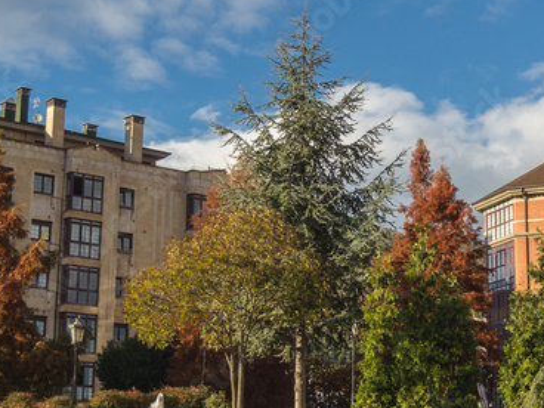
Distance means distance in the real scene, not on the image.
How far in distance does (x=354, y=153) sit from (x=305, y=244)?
3450 mm

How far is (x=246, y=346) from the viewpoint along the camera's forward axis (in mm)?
26956

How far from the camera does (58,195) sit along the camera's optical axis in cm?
5188

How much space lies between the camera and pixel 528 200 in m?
62.4

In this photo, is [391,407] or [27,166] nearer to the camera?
[391,407]

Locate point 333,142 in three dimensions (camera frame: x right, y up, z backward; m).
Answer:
(1.91, 1.90, -29.78)

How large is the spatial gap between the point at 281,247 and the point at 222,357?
17342mm

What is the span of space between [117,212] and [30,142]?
6123 mm

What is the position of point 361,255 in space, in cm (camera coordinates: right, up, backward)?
(268, -154, -2865)

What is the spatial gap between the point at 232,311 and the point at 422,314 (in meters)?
4.82

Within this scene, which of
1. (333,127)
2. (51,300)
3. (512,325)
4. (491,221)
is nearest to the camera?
(512,325)

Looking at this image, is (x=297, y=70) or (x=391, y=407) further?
(x=297, y=70)

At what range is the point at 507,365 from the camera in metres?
22.9

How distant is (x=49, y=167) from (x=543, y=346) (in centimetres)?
3521

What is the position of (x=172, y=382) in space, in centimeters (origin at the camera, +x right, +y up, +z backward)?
(-450, -803, -4277)

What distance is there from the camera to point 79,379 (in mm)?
49464

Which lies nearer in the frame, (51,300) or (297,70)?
(297,70)

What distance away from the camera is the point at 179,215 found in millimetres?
55956

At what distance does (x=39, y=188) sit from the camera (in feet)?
168

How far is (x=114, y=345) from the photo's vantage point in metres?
44.6

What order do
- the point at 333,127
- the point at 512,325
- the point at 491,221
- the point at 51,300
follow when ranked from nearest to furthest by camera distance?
1. the point at 512,325
2. the point at 333,127
3. the point at 51,300
4. the point at 491,221

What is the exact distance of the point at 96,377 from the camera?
46.0 m

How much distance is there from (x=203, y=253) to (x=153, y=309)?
6.83 ft
